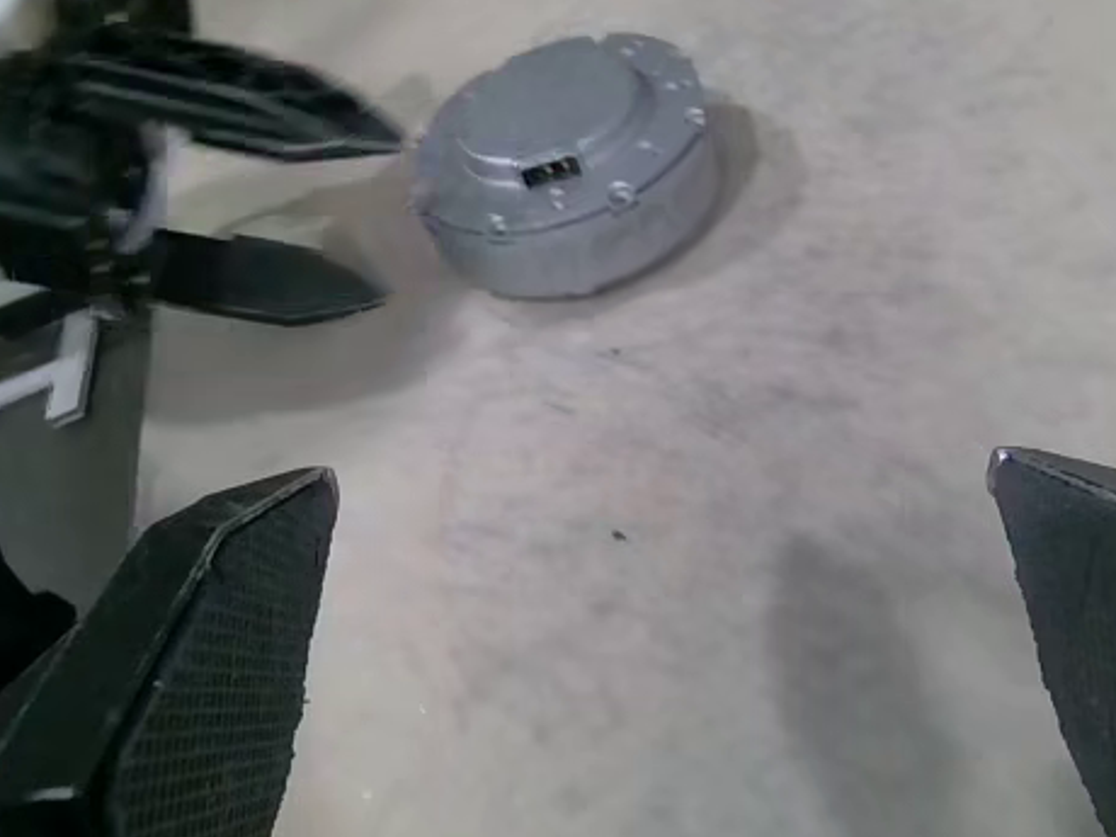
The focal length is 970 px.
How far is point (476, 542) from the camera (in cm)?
23.6
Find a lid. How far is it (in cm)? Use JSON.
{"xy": [559, 141], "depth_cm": 25.8}
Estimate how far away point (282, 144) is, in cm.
25.5
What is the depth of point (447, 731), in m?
0.207
